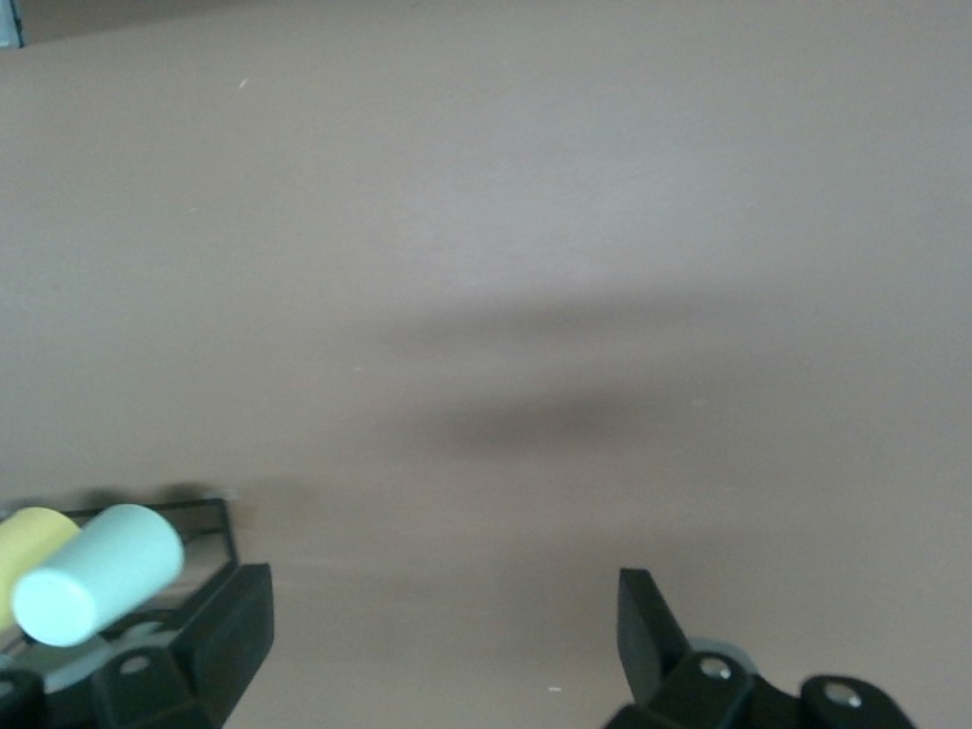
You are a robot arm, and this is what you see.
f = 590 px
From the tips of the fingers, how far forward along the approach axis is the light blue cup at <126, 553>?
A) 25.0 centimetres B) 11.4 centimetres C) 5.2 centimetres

A) 25.0 centimetres

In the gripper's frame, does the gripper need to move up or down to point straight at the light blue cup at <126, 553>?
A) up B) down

B) down

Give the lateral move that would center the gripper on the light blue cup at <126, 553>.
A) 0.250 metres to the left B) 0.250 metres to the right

A) 0.250 metres to the left

